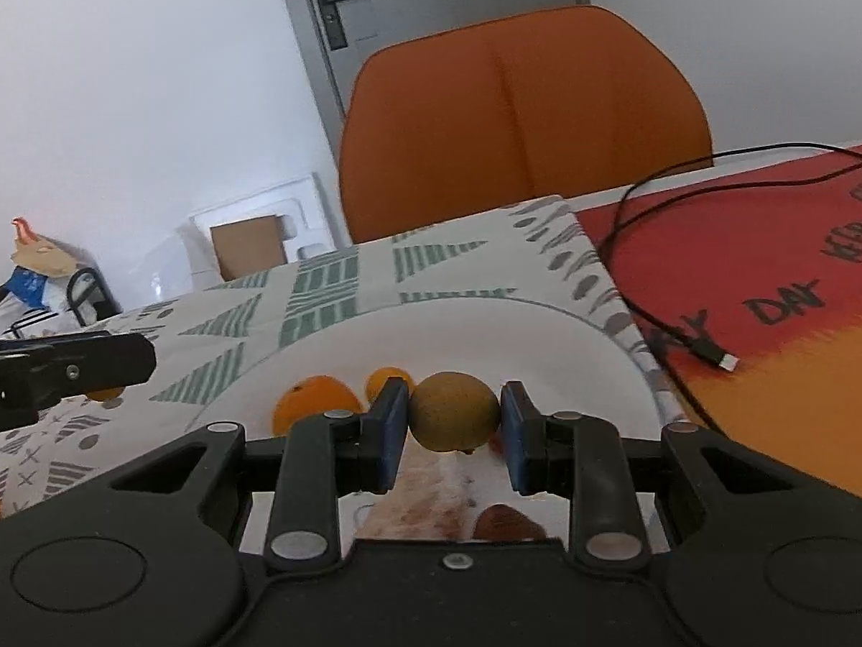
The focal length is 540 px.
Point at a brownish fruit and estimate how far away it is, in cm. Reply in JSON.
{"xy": [452, 405], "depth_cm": 12.8}
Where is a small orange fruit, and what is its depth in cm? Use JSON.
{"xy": [320, 392], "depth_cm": 22.7}
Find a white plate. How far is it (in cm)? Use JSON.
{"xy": [568, 364], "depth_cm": 21.9}
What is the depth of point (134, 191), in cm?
157.7
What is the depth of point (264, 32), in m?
1.438
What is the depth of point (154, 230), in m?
1.639
